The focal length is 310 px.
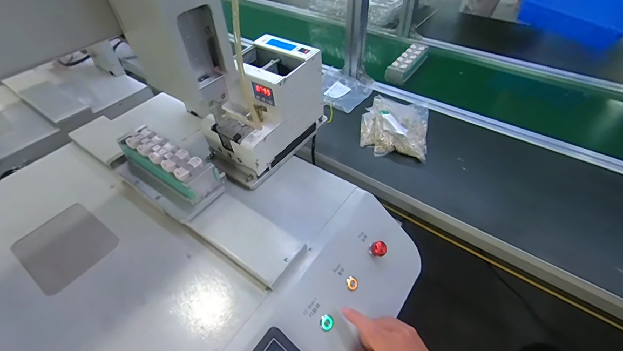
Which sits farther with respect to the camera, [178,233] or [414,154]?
[414,154]

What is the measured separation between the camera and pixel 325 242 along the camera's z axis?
47.3 centimetres

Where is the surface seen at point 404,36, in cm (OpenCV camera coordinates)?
(35.1, -52.6, 116.0)

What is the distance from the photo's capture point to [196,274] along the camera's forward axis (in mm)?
442

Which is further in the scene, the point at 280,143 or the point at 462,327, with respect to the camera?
the point at 462,327

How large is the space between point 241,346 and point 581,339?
1.36m

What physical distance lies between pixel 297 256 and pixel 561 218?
735mm

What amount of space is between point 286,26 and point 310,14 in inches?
4.76

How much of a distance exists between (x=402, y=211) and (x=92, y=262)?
57.2 centimetres

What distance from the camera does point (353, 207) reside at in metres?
0.52

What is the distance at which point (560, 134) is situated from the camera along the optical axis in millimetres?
1266

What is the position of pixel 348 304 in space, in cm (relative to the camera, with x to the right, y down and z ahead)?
(5.4, 19.0, 45.1)

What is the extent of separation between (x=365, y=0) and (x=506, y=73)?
58.2 cm

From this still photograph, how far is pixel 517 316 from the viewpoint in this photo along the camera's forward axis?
119.0 cm

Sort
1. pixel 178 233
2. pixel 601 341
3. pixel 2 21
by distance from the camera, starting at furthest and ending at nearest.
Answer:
pixel 601 341 → pixel 178 233 → pixel 2 21

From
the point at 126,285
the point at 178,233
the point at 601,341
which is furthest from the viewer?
the point at 601,341

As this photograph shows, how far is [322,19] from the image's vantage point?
1314 millimetres

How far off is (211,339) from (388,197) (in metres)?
0.43

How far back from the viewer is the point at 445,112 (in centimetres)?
80.3

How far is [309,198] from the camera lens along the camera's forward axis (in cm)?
52.0

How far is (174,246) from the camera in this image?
475 millimetres

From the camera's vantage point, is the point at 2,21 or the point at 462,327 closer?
the point at 2,21

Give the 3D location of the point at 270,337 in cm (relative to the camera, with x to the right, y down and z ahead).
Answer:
(-5.2, 20.5, 38.6)
